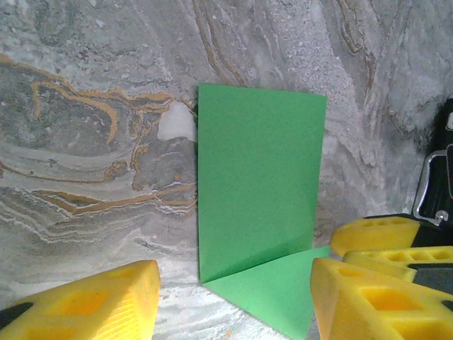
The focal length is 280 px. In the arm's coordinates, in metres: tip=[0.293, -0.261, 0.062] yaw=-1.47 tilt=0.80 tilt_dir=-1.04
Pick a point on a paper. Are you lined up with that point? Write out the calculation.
Paper: at (260, 136)
Where the gripper would land, going straight down: (163, 236)
Gap right in the picture ~ 0.058 m
Gap up in the picture ~ 0.044 m
Picture right, in the arm's axes = (cos(yaw), sin(yaw)) = (cos(-1.47), sin(-1.47)) = (0.101, -0.995)
Picture up, in the arm's axes = (-sin(yaw), cos(yaw)) = (0.995, 0.101)
Move = gap right * picture right + gap up * picture up = 0.058 * (0.101, -0.995) + 0.044 * (0.995, 0.101) = (0.050, -0.053) m
Target = tip + move = (0.293, -0.261) + (0.050, -0.053) = (0.343, -0.314) m
Distance to move = sqrt(0.050**2 + (-0.053)**2) = 0.073 m
Lined up (within 0.02 m)? 0.073 >= 0.02, so no
